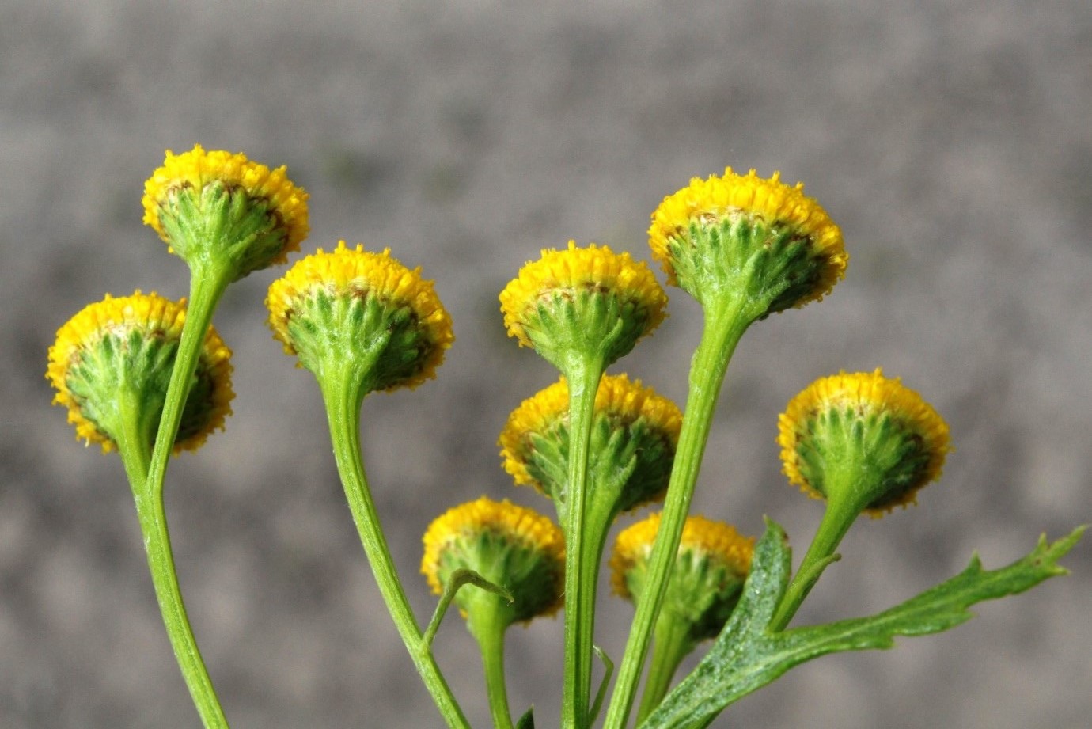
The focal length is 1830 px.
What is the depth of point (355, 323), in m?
0.097
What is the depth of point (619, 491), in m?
0.098
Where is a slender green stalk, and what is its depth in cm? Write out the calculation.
Pixel: (184, 364)
Edge pixels: (152, 491), (213, 266)
Apparent size = sqrt((213 - 152)^2 + (491 - 266)^2) = 233 px
Physical size ≈ 1.2 cm
Distance from the camera = focal length * physical size / apparent size = 1830 * 1.2 / 233 = 9.4 cm
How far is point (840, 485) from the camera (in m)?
0.100
